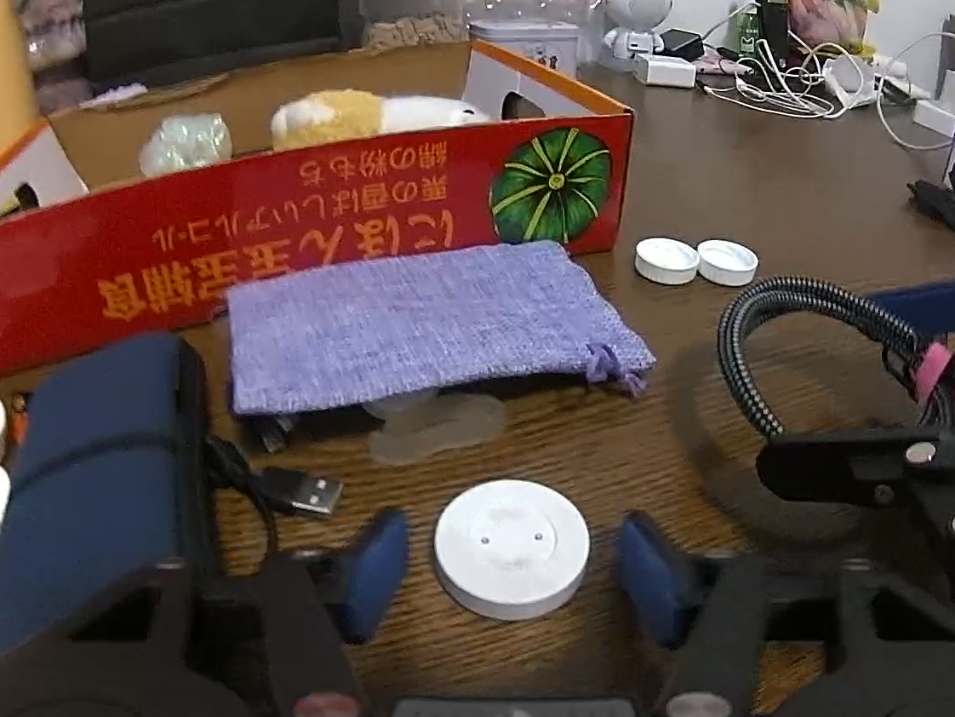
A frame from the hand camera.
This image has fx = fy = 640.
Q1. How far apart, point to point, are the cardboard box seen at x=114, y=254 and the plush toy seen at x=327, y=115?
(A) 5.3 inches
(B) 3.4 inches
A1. A

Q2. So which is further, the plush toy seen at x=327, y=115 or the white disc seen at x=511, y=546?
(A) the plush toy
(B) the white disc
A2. A

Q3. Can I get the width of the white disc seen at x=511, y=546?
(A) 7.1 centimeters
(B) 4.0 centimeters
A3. B

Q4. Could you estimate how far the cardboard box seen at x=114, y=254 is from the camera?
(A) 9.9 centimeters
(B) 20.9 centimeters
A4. B

